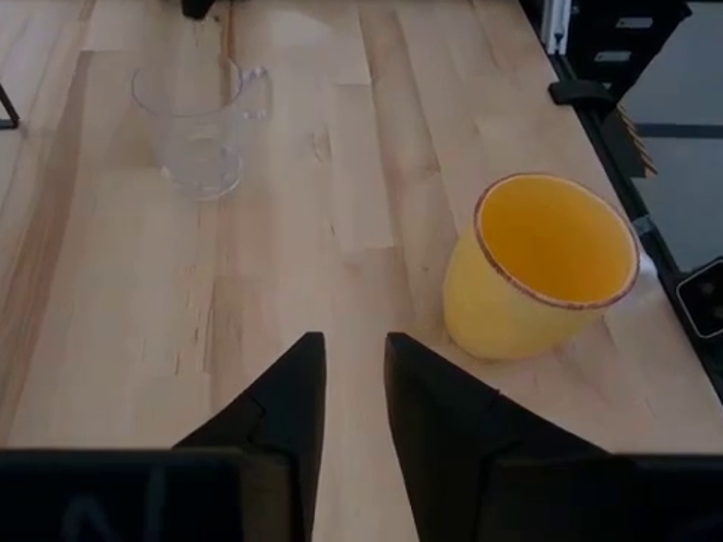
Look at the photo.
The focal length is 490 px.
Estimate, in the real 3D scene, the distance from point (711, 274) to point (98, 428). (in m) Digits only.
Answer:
0.414
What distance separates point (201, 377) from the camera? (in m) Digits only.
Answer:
0.301
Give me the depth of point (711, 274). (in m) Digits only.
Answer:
0.355
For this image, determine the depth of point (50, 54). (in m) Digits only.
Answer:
0.443
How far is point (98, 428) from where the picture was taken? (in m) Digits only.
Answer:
0.274
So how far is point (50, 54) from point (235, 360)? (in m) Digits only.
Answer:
0.369
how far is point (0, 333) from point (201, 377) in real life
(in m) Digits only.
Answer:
0.135
